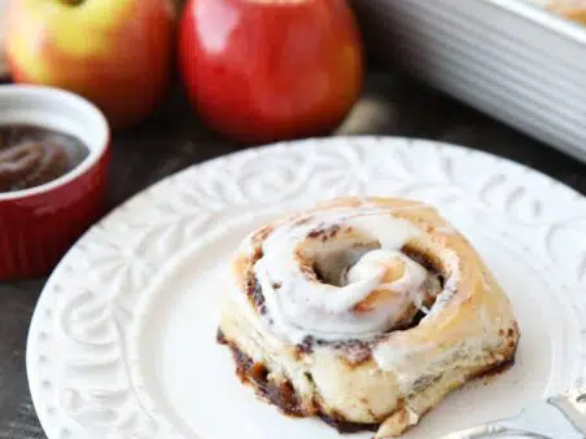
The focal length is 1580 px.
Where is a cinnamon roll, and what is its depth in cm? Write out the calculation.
Location: (364, 312)
Edge pixels: (222, 307), (515, 323)
Size in pixels = √((515 − 222)² + (323 − 307)²) = 293 px
Actual size ≈ 9.4 cm
Depth = focal length × actual size / size in pixels = 1580 × 9.4 / 293 = 50.7 cm
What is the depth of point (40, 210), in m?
0.572
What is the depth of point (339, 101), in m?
0.650
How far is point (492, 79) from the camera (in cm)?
63.4
